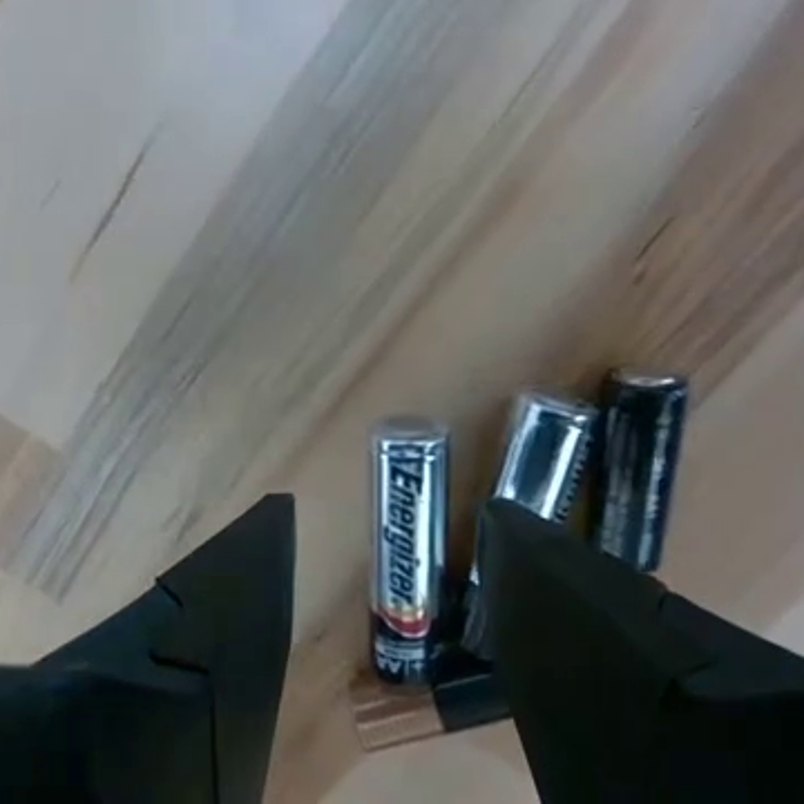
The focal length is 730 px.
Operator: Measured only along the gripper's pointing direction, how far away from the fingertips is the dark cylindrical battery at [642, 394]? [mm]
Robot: I'd say 17 millimetres.
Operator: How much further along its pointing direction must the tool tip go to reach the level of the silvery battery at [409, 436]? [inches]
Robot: Around 0.9 inches forward.
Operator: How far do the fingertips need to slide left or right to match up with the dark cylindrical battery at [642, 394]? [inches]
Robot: My estimate is 1.7 inches right.
